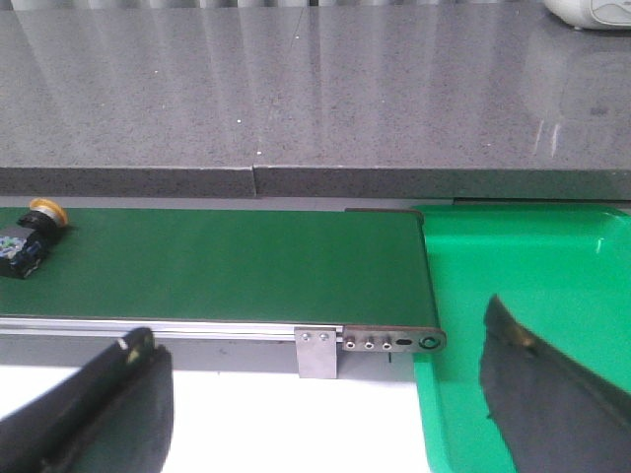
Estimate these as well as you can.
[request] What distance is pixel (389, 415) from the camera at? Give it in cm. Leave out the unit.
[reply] 40.0
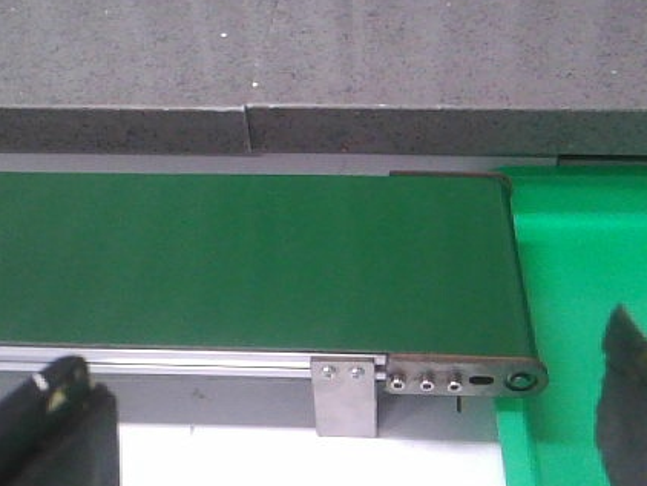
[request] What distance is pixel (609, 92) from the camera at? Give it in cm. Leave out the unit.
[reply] 51.7
